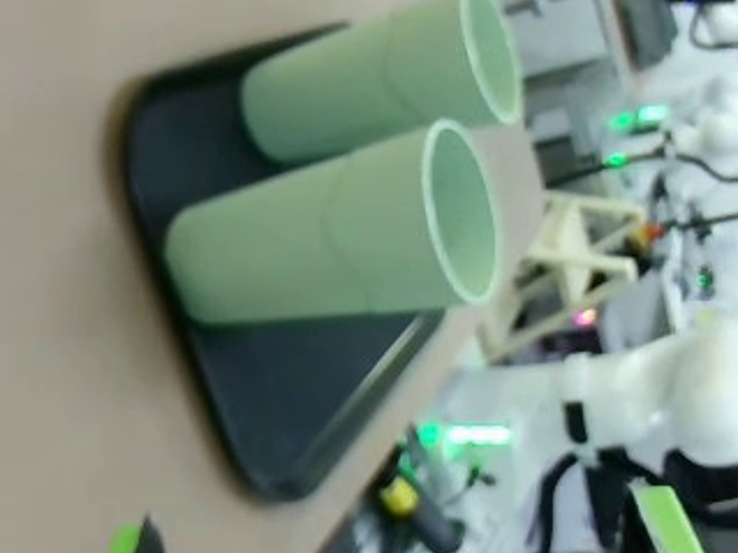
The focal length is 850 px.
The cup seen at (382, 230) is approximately 0.072 m in width.
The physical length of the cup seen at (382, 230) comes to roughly 0.171 m.
